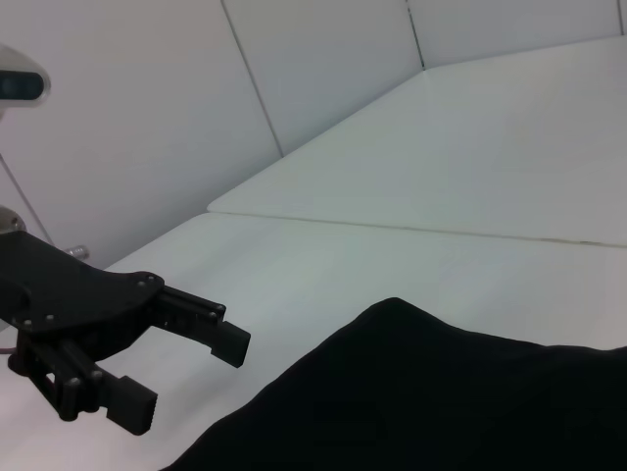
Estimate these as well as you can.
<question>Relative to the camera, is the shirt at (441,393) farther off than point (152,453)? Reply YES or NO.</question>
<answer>NO</answer>
